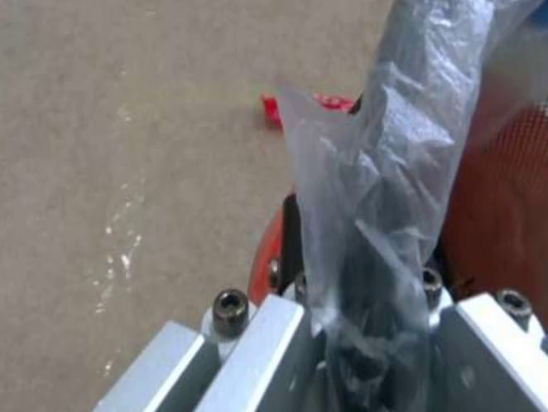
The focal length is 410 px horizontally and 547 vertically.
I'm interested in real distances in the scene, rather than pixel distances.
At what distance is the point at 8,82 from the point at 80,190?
0.579 feet

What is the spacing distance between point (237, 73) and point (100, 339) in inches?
13.51

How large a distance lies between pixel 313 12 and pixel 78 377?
56.4 centimetres

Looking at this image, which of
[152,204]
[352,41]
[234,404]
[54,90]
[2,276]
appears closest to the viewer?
[234,404]

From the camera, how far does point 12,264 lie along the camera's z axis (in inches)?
16.88

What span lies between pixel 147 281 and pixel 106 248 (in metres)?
0.055

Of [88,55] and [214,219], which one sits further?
[88,55]

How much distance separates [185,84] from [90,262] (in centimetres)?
23.9

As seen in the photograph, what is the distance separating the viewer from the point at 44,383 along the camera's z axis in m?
0.378

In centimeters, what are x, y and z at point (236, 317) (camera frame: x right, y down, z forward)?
(-0.8, 1.9, 9.5)

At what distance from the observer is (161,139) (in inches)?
20.93

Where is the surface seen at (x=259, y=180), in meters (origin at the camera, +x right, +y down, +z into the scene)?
(-0.017, -0.025, 0.519)

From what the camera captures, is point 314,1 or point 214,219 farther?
point 314,1

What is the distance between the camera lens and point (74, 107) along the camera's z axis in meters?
0.540

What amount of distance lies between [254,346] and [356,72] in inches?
24.28

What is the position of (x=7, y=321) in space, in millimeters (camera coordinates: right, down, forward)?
(-249, 81, 401)

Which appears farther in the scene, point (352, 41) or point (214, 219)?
point (352, 41)

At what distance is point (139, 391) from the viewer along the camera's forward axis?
7.4 cm

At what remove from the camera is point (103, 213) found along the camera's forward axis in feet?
1.537

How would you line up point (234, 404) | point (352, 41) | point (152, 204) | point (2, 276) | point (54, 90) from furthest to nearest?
1. point (352, 41)
2. point (54, 90)
3. point (152, 204)
4. point (2, 276)
5. point (234, 404)

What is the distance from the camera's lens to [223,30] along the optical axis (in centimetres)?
66.0

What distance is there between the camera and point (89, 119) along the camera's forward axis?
53.4 cm

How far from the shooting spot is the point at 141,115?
54.8 centimetres
